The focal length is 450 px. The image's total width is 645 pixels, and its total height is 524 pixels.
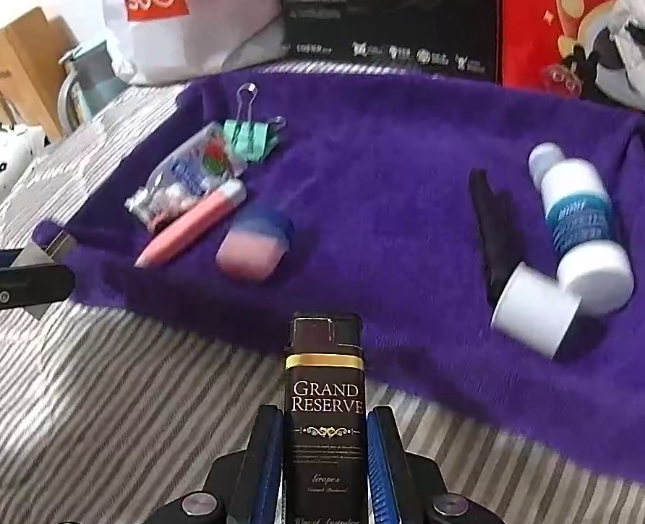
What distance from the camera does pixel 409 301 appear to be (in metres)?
0.209

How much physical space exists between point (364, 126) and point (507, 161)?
107mm

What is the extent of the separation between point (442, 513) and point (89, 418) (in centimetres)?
20.0

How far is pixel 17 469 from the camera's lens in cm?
18.6

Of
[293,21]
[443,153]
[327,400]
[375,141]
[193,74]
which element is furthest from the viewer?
[193,74]

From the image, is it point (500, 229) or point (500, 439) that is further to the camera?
point (500, 229)

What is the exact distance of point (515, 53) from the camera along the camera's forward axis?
0.300 metres

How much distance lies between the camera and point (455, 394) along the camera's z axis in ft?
0.507

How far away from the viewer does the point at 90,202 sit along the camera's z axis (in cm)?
27.1

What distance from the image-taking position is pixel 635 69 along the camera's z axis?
0.660ft

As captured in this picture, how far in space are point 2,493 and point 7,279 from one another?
5.13 inches

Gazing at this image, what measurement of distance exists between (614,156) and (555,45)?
10.4cm

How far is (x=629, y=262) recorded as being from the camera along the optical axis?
0.164 m

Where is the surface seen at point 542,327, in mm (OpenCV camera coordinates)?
(89, 25, 162)

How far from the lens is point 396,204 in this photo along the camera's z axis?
0.837ft

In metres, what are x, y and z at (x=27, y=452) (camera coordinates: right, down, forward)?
(-0.168, 0.103, 0.193)

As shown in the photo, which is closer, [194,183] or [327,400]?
[327,400]

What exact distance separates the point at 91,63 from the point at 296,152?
1.359 ft

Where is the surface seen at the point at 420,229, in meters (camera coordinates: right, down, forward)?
(0.053, -0.018, 0.238)

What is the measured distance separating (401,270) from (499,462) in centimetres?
10.6

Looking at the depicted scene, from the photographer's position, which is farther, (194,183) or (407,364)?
(194,183)

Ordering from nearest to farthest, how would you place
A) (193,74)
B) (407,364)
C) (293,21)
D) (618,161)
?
1. (407,364)
2. (618,161)
3. (293,21)
4. (193,74)

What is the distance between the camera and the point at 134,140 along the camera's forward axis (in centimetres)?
40.0
